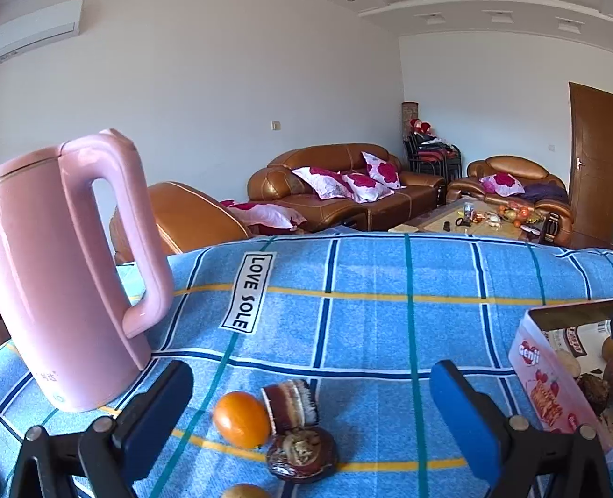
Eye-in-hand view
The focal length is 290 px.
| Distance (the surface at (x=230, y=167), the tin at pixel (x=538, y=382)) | 2475 millimetres. |
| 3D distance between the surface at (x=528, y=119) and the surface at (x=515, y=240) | 4145 millimetres. |
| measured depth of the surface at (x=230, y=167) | 2334 millimetres. |
